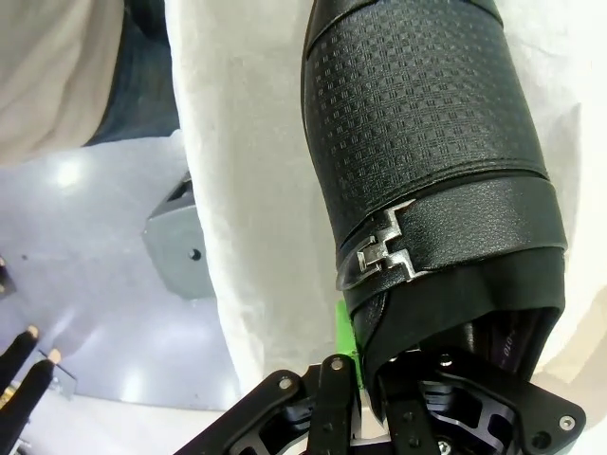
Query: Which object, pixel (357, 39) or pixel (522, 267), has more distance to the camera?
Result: pixel (357, 39)
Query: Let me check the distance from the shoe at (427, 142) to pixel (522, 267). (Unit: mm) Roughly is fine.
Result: 48 mm
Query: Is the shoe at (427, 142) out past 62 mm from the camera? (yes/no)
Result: yes
